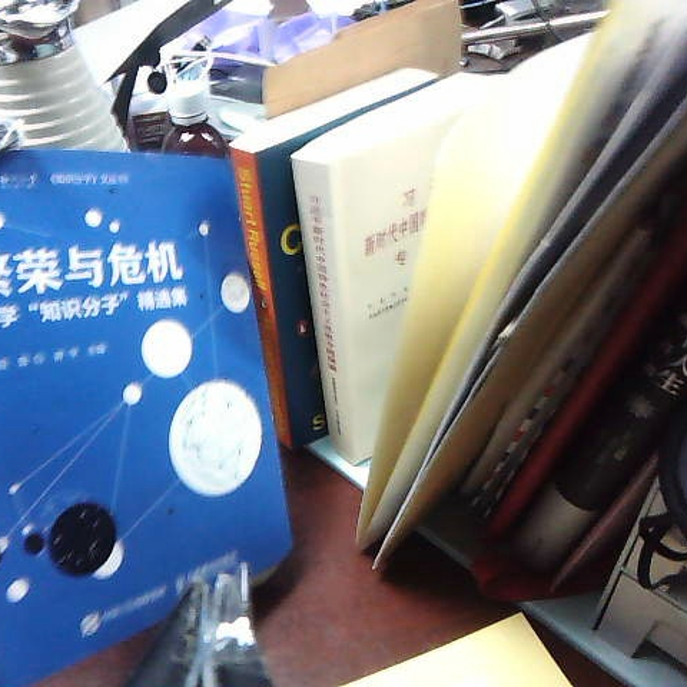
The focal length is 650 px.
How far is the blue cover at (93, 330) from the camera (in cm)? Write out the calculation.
Real size ≈ 22.4 cm
Opposite edges: (72, 153), (130, 633)
Size in the image = √((130 - 72)² + (633 - 153)²) = 483 px
Depth = focal length · real size / size in the image = 650 · 22.4 / 483 = 30.1 cm
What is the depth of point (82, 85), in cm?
45.0
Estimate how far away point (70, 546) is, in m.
0.289
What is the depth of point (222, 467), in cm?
33.3
